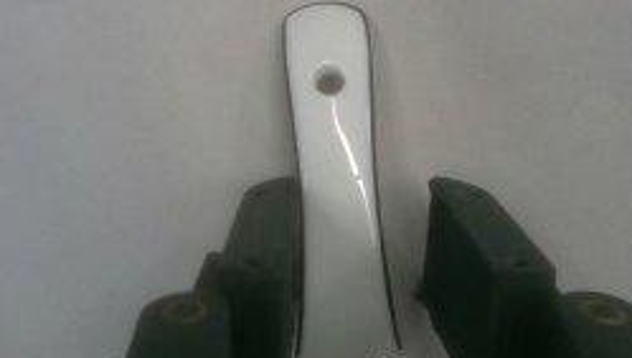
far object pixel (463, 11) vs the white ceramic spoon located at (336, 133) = pixel (463, 11)
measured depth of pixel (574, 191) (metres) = 0.115
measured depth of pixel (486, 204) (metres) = 0.084
